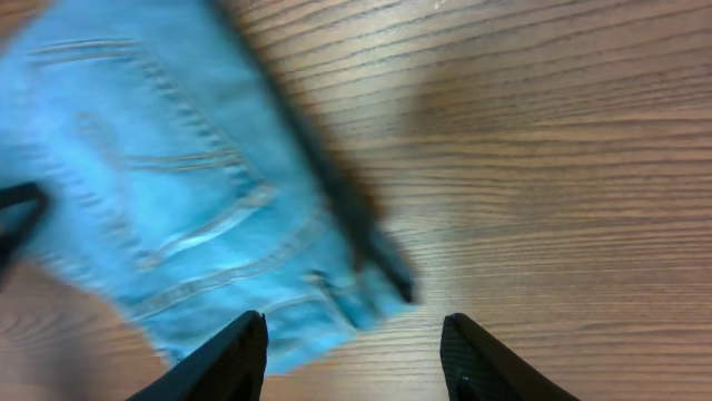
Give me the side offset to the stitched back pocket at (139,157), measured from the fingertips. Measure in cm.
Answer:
left by 14.9
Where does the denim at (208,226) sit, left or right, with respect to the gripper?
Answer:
left
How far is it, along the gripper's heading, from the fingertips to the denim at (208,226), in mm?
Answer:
153
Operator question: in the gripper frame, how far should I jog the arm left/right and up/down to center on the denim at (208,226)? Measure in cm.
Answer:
left by 10.4, then down by 5.4
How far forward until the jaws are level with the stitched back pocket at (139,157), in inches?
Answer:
6.5
